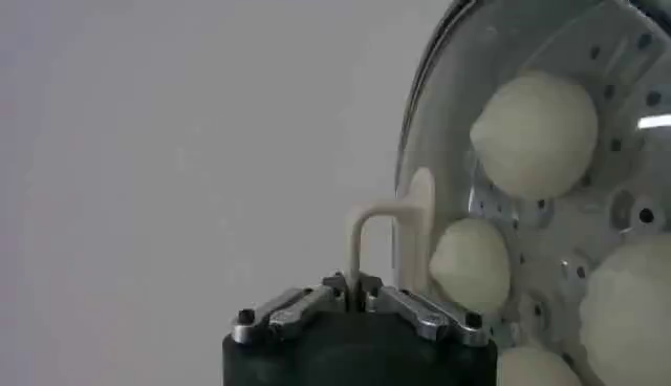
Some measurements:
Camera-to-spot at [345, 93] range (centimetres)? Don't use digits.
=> fifty centimetres
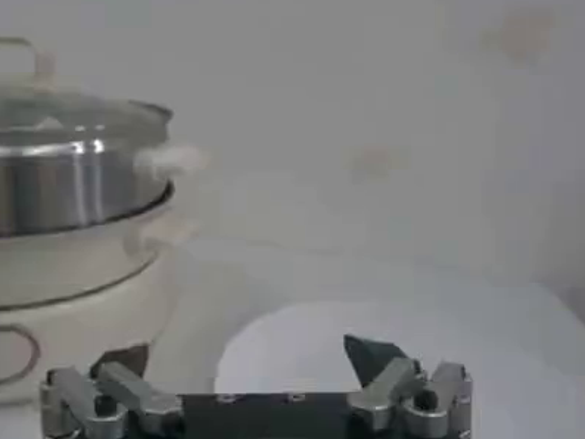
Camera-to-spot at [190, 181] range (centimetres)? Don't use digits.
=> seventy-five centimetres
